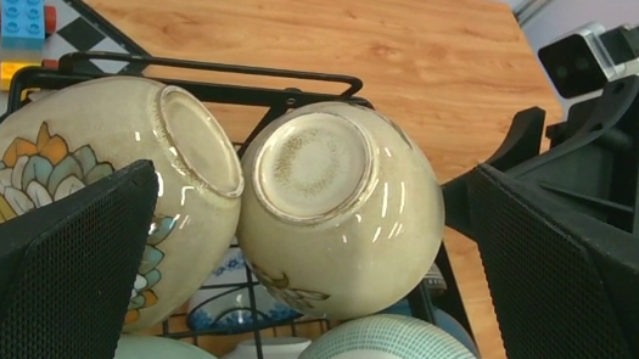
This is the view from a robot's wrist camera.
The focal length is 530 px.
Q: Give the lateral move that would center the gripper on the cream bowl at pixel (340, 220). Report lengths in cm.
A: 1.3cm to the right.
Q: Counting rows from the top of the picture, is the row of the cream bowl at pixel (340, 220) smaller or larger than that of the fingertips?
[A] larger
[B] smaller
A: A
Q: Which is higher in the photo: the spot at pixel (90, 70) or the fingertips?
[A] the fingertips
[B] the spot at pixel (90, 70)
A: B
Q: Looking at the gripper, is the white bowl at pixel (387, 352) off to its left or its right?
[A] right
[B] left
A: A
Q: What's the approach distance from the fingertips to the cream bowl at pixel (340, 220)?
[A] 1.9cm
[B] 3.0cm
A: B
